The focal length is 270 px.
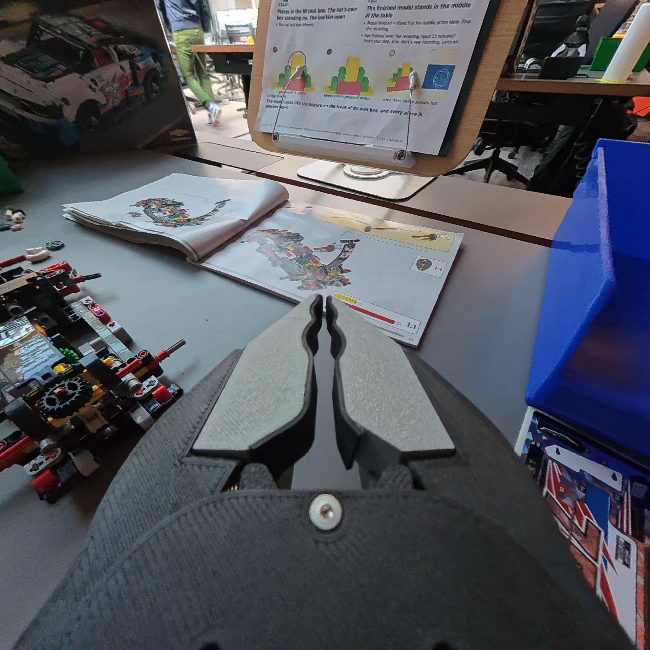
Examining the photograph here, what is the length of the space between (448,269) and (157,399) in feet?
0.948

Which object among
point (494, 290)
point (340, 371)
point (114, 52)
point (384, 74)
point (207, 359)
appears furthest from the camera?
point (114, 52)

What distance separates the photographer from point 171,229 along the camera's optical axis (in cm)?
31.9

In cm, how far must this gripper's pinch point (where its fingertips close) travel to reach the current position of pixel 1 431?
23.4

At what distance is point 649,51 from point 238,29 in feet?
14.918

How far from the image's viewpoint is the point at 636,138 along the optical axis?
2411mm

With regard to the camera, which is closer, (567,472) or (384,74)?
(567,472)

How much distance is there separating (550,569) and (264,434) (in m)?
0.059

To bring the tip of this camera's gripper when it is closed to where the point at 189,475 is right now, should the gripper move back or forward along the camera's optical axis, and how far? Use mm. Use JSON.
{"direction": "back", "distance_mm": 94}

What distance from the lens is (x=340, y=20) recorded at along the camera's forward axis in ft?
1.144

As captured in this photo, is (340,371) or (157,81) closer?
(340,371)

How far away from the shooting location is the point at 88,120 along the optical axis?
0.581 m

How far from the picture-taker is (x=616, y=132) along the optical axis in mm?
1287

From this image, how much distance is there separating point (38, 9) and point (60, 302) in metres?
0.618

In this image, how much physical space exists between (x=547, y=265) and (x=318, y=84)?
14.81 inches

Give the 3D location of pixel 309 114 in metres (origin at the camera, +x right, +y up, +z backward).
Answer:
(-0.022, 0.300, -0.388)

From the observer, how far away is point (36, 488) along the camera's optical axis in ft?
0.463

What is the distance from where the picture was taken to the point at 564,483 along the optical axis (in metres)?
0.156

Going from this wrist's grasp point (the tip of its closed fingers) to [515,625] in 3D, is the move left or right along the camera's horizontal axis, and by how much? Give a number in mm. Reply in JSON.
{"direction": "right", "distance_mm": 27}

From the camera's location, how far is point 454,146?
1.086 ft

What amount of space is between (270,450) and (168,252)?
34.3 centimetres

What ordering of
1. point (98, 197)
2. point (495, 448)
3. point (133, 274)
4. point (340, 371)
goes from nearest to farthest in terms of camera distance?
point (495, 448) < point (340, 371) < point (133, 274) < point (98, 197)

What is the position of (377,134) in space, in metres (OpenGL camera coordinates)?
(0.069, 0.249, -0.356)

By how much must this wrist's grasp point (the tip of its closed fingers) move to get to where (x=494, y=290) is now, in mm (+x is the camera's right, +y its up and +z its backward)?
(171, 20, -121)

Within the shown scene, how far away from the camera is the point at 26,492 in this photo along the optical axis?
15.8 centimetres

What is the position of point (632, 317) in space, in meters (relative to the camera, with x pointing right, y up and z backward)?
(0.276, 0.007, -0.244)

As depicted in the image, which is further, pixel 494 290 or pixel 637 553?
pixel 494 290
